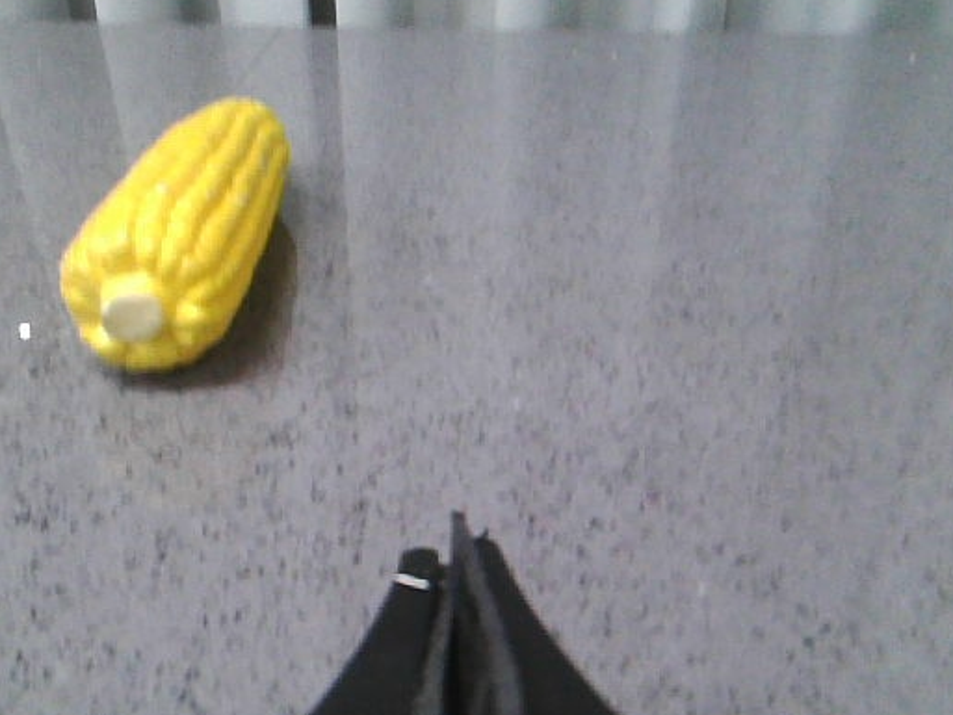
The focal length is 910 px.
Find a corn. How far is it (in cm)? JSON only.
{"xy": [181, 236], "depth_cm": 24.9}
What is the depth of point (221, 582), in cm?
20.0
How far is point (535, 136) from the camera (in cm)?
45.8
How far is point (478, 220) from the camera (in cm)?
37.0
